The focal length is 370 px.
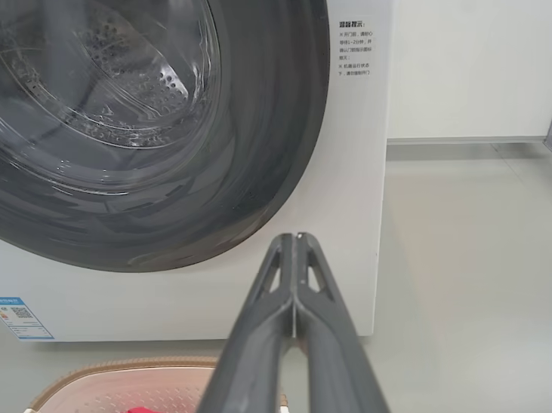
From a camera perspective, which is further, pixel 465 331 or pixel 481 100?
pixel 481 100

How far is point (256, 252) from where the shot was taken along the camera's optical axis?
19.41 inches

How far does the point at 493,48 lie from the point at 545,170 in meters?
0.40

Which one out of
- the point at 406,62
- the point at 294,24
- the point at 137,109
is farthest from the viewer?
the point at 406,62

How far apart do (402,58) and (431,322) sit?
674 millimetres

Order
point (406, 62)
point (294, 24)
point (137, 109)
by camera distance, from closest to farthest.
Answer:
point (294, 24)
point (137, 109)
point (406, 62)

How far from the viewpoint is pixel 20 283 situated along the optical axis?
56.9cm

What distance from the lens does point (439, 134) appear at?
3.448 ft

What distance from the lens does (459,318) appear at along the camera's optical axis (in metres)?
0.63

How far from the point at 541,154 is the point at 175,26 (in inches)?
46.14

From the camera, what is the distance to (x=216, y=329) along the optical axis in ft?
1.95

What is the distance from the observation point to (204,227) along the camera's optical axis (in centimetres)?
43.3

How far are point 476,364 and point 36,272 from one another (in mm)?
684

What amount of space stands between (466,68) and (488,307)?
2.046ft

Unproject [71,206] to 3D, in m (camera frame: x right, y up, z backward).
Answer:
(-0.241, 0.000, -0.458)

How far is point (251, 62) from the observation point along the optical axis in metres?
0.35

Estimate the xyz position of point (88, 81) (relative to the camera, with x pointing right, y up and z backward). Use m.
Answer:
(-0.206, 0.138, -0.437)

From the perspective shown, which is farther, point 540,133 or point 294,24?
point 540,133

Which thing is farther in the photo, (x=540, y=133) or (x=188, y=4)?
(x=540, y=133)

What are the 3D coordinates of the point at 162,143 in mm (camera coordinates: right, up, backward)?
(-127, 71, -438)

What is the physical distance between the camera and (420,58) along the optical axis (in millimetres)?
950

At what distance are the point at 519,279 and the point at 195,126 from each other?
26.45 inches

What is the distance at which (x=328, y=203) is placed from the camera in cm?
44.5
